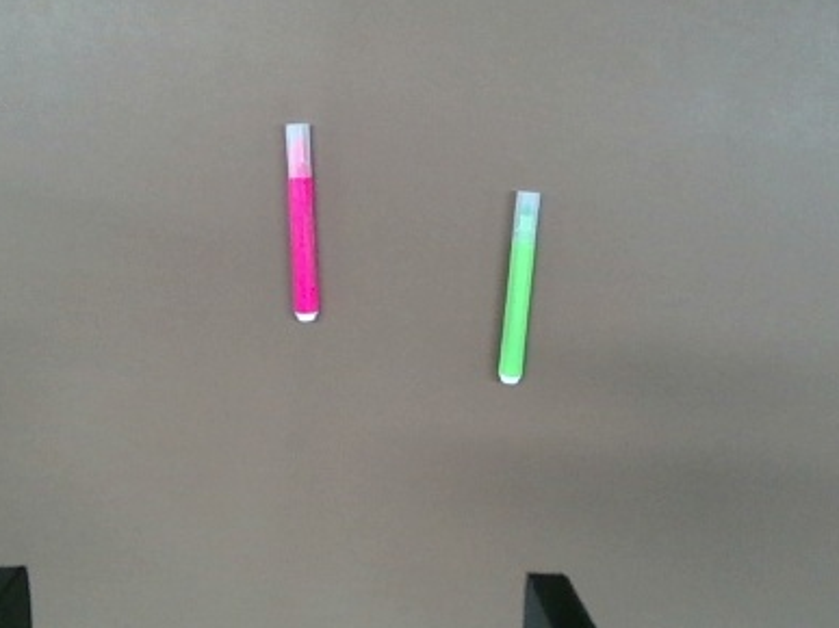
Looking across the image horizontally, which side of the gripper fingers is the green pen @ (525, 200) on? right
To get to the green pen @ (525, 200) in this view, which way must the magenta pen @ (300, 133) slide, left or right? right
Would a 17 centimetres advance of the gripper push its fingertips past the spot where they're even with the magenta pen @ (300, 133)? Write 1 for yes and 0 for no. 0
Can you tell me whether the gripper should move up or down in the image to get away from the green pen @ (525, 200)? down
Does forward motion of 18 centimetres put the gripper's fingertips on the far side of the point level with the green pen @ (525, 200)? Write 1 for yes and 0 for no. 0
